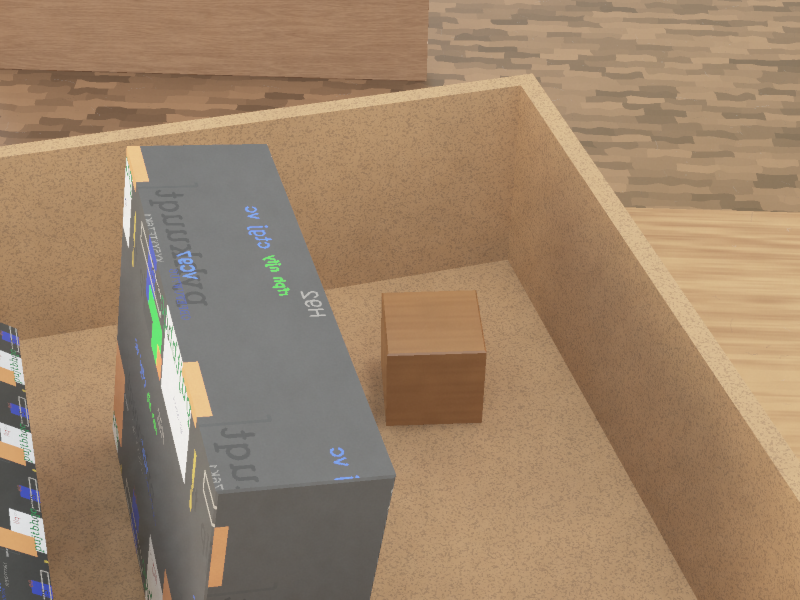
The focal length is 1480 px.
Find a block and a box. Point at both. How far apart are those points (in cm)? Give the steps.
Block: at (432, 357), depth ≈ 72.2 cm
Box: at (237, 392), depth ≈ 52.0 cm
Gap across the image ≈ 7.3 cm
Depth gap = 72.2 - 52.0 = 20.2 cm
Straight-line distance = √(gap across the image² + depth gap²) = √(7.3² + 20.2²) = 21.5 cm
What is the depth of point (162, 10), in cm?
254.3
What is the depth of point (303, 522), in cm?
50.0
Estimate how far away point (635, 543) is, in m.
0.691
